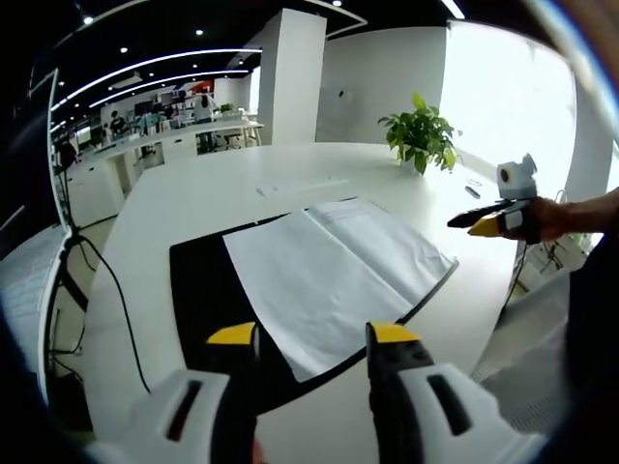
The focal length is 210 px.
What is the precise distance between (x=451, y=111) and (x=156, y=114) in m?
5.75

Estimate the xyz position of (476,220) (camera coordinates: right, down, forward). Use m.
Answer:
(0.287, -0.019, 0.270)

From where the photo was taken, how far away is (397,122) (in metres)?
0.80

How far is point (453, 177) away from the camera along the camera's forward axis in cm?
96.0

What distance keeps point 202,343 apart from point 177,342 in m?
0.04

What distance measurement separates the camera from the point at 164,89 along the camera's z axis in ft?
12.36

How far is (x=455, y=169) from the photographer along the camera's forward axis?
46.87 inches

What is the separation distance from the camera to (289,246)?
34.9cm

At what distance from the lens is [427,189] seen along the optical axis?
0.68 m

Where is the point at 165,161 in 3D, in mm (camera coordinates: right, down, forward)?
(-1608, -772, 1722)

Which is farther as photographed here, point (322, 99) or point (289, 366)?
point (322, 99)

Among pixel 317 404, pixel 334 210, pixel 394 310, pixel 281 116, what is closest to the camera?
pixel 317 404

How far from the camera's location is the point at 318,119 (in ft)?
11.14

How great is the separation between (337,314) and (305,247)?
5.39 inches

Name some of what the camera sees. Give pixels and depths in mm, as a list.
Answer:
- potted plant (423,141): 716 mm

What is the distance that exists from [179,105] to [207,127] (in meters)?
2.55

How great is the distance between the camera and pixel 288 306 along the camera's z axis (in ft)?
0.83

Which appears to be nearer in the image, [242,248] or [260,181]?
[242,248]
